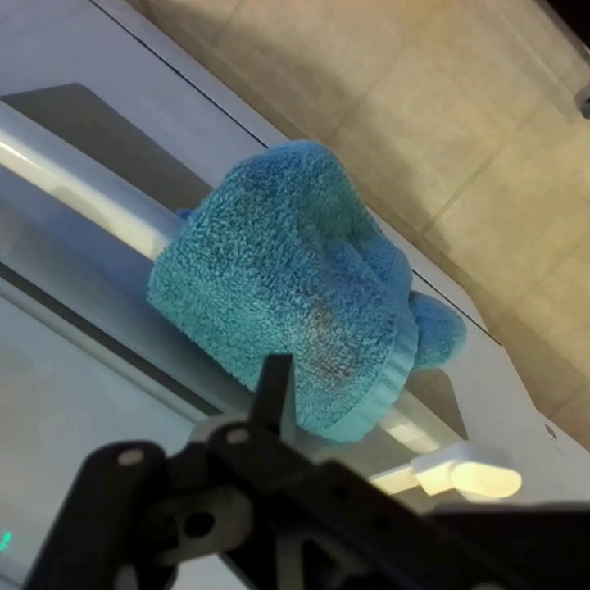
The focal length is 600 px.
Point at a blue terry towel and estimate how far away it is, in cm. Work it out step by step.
Location: (292, 288)
Edge pixels: (210, 193), (396, 398)
Apparent size = √((396 − 210)² + (398 − 193)²) = 277 px
Real size ≈ 11.7 cm
Distance from the camera = focal length × real size ÷ apparent size = 600 × 11.7 ÷ 277 = 25.3 cm
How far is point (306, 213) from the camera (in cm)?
28.8
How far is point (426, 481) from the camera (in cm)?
24.2
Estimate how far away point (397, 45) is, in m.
0.91
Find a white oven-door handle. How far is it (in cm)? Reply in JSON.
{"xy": [22, 153], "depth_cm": 23.5}
